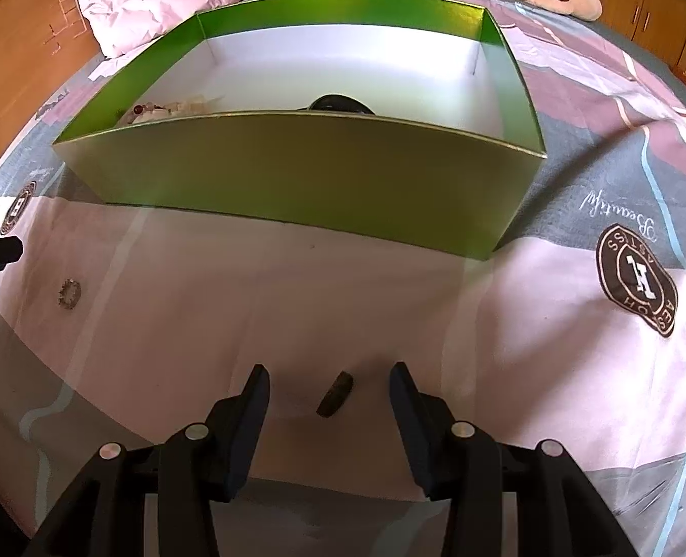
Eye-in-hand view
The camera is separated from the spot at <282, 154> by 116 mm.
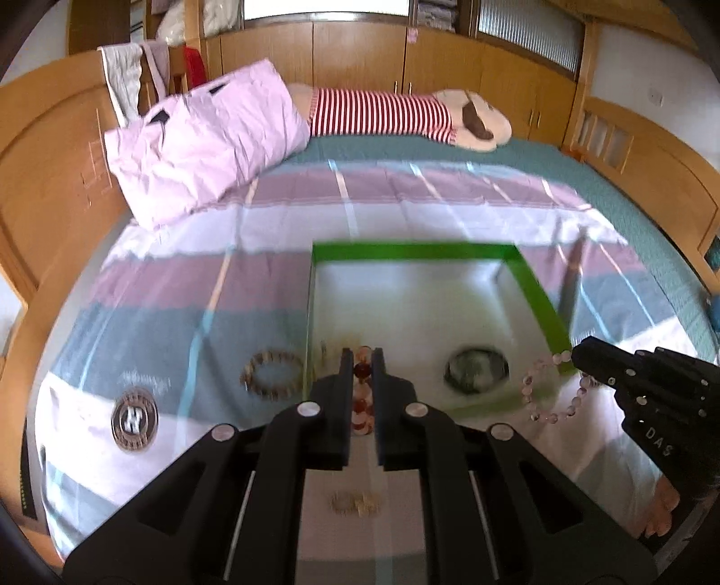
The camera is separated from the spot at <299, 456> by 61 mm.
